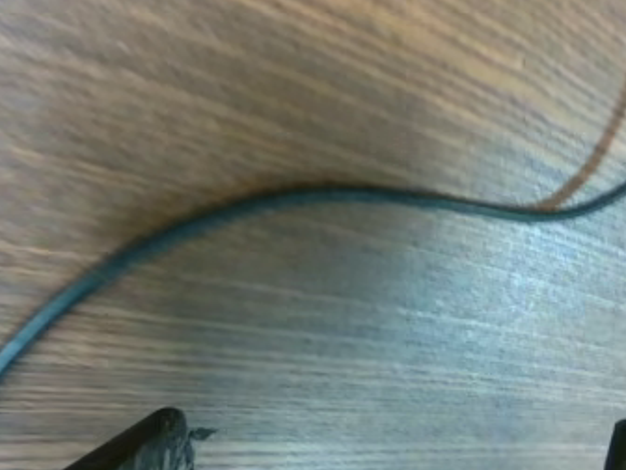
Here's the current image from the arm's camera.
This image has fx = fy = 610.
Which has the larger distance to the camera, the spot at [518, 68] or the spot at [40, 295]?
=> The spot at [518, 68].
Find the distance between the spot at [263, 420] and the camera.
=> 0.13 m.
i need the depth for the spot at [142, 275]
=> 0.12 m.
Compare the spot at [572, 344] with the spot at [127, 275]: which one is closer to the camera?
=> The spot at [127, 275].
How far from the camera would you say the spot at [382, 0] is?
=> 0.12 m.
